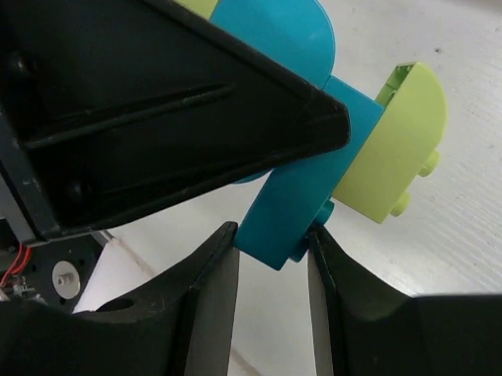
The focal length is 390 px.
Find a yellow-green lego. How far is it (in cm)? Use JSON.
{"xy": [398, 151], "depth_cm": 11.4}
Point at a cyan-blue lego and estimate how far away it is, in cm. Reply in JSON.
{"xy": [271, 13], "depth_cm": 10.8}
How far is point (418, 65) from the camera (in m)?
0.109
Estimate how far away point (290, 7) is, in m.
0.107
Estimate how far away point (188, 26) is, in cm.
8.7
